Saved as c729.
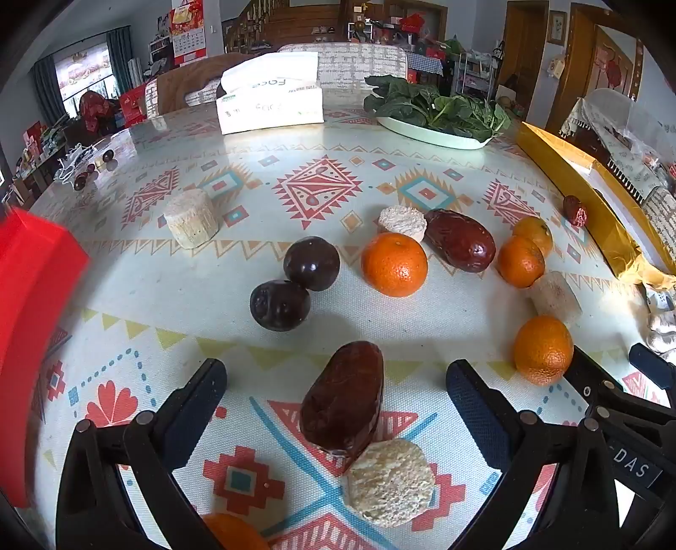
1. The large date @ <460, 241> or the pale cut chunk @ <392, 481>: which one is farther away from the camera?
The large date
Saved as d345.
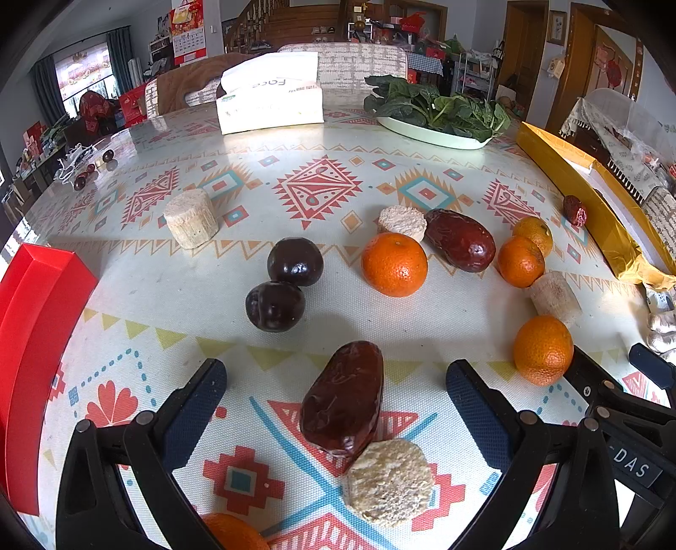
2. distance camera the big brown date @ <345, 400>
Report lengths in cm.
8.1 cm
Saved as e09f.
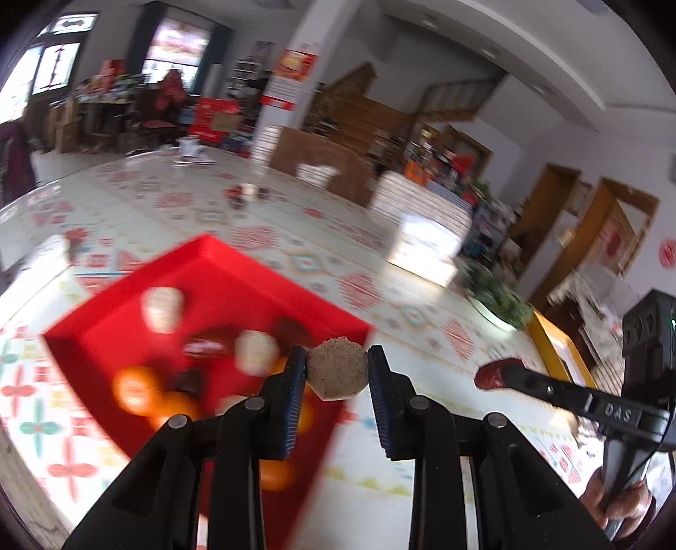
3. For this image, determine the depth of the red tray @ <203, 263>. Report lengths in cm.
29.2 cm
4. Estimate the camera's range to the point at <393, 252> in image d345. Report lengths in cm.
12.1 cm
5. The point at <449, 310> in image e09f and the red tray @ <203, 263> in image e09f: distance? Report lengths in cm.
42.0 cm
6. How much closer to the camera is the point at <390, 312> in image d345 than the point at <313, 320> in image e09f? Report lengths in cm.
16.0 cm
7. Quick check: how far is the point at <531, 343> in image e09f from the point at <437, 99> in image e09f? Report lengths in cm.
494.0 cm
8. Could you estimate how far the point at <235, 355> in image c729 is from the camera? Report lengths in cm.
11.8 cm
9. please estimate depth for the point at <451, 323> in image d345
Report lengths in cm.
12.8 cm
